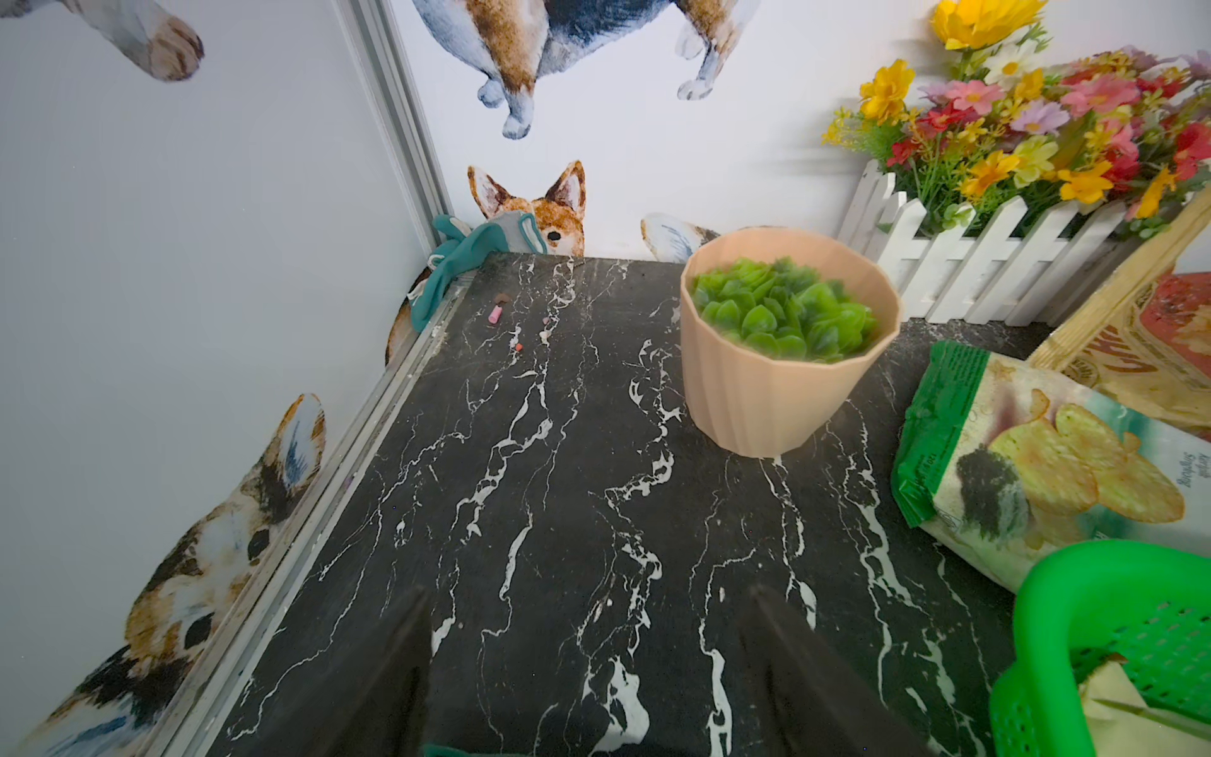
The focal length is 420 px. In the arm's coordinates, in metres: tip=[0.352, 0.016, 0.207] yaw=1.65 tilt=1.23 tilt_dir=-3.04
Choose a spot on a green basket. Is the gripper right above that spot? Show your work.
Green basket: pixel (1095, 621)
Where the gripper would land: (608, 722)
Error right in the picture ≈ 0.239 m
Error up in the picture ≈ 0.030 m
Picture right, in the arm's axes = (cos(yaw), sin(yaw)) = (cos(1.65), sin(1.65)) = (-0.079, 0.997)
Picture up, in the arm's axes = (-sin(yaw), cos(yaw)) = (-0.997, -0.079)
Move = error right × picture right + error up × picture up = 0.239 × (-0.079, 0.997) + 0.030 × (-0.997, -0.079) = (-0.049, 0.236) m
Goal = tip + move = (0.352, 0.016) + (-0.049, 0.236) = (0.303, 0.252) m
Distance to move = √((-0.049)² + 0.236²) = 0.241 m
Lined up (within 0.02 m)? 0.241 ≥ 0.02, so no
